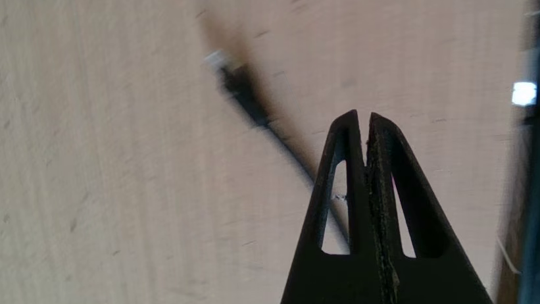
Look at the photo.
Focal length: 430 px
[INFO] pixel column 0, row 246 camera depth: 11.3 inches
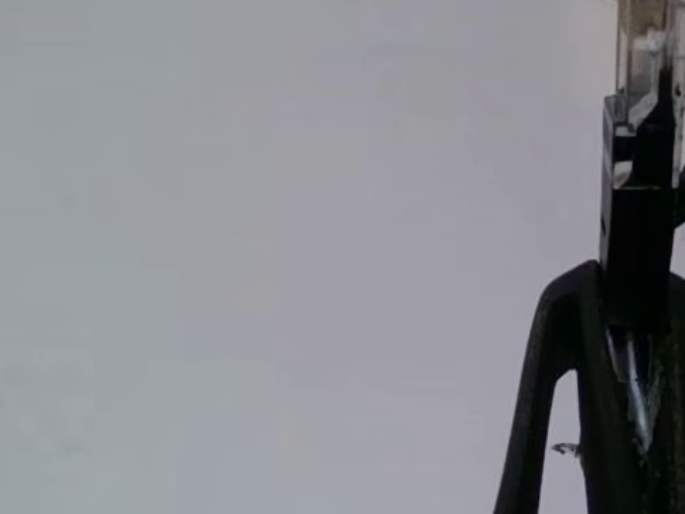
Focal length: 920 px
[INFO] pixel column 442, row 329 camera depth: 18.6 inches
